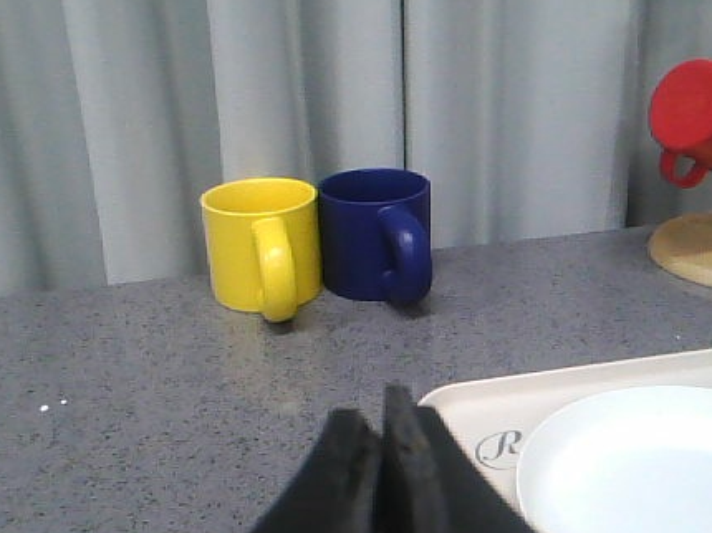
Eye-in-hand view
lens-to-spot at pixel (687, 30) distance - 0.69 meters.
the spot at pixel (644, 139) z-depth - 0.71 meters.
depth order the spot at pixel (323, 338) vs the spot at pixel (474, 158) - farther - The spot at pixel (474, 158).
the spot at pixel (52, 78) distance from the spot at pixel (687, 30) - 0.52 meters.
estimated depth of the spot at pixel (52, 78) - 0.65 meters.
